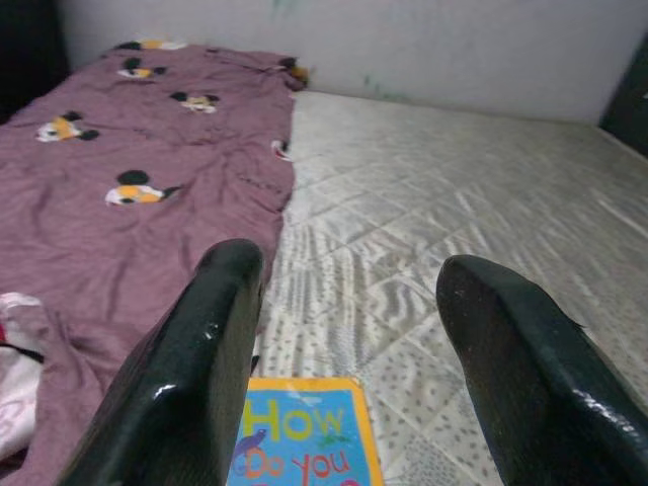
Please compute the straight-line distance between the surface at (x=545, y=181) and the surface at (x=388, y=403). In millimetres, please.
822 millimetres

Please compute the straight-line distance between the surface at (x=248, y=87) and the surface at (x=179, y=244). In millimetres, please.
757 millimetres

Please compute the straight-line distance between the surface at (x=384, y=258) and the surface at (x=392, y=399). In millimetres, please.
268 millimetres

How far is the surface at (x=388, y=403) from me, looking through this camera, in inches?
18.7 inches

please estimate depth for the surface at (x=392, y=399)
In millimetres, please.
480 millimetres

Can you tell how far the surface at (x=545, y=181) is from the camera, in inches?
41.0 inches

